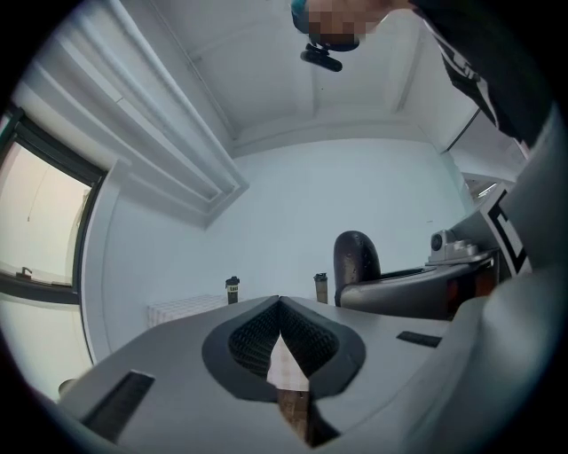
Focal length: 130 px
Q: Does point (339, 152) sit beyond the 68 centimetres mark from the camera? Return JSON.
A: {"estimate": true}
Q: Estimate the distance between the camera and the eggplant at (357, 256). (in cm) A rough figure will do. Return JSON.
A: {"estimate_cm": 10}
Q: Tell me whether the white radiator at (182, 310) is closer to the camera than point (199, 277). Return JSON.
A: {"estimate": true}
